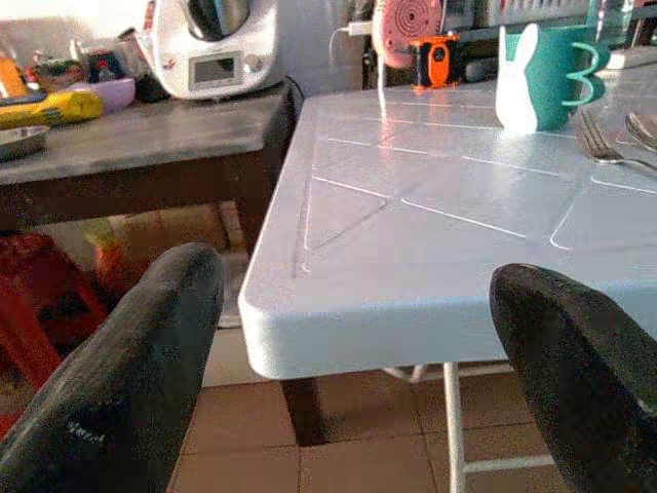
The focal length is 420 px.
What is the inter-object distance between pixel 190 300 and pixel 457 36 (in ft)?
2.529

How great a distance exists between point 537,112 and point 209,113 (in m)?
0.587

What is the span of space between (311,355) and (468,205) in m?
0.151

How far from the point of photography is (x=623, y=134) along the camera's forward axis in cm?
37.7

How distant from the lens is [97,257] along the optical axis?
1203mm

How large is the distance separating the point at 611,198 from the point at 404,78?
0.631 m

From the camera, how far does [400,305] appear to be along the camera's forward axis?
19.5 centimetres

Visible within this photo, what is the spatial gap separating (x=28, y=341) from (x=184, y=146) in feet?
2.181

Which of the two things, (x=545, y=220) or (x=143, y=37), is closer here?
(x=545, y=220)

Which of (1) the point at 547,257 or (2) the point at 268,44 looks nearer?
(1) the point at 547,257

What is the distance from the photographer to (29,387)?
1.176 meters

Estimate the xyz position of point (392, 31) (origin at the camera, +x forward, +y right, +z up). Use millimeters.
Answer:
(749, 110, 385)

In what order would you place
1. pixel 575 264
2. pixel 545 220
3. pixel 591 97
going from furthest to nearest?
pixel 591 97 → pixel 545 220 → pixel 575 264

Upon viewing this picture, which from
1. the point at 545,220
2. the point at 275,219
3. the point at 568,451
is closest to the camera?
the point at 568,451

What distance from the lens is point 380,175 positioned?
35.9cm

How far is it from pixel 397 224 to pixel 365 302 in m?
0.086

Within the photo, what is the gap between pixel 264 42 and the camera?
88.0cm

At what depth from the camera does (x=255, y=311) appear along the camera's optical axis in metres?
0.205

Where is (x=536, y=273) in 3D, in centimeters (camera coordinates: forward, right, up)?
(8.8, 4.4, -0.6)

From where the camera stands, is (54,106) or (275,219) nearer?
(275,219)

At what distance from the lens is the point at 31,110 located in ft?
2.817

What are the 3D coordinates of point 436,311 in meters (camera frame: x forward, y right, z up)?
(0.193, 0.049, -0.032)

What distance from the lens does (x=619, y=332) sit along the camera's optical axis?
6.7 centimetres
